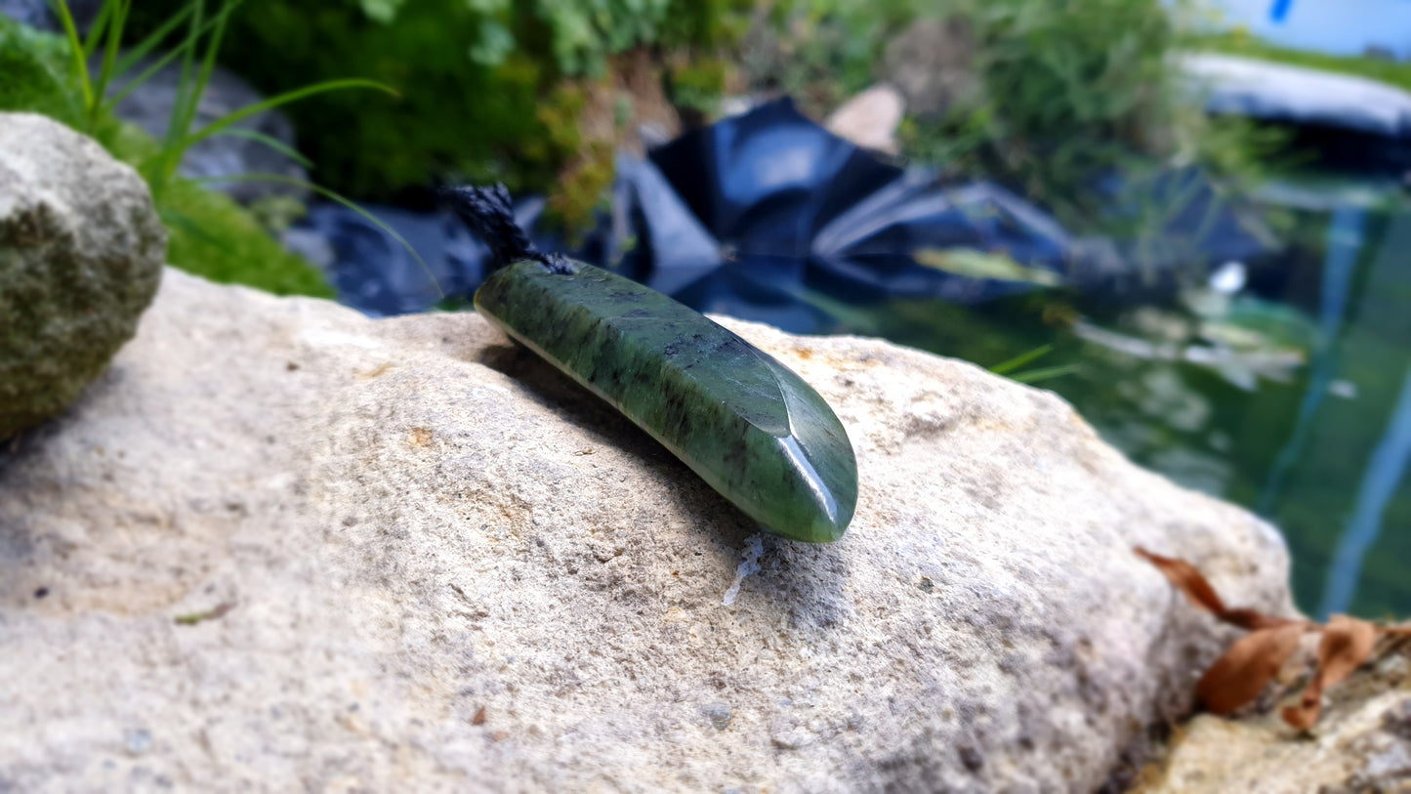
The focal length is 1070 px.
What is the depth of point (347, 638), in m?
0.14
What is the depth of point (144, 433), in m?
0.18
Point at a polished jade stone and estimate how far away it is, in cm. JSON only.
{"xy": [687, 391], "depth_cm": 14.8}
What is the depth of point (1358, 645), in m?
0.18
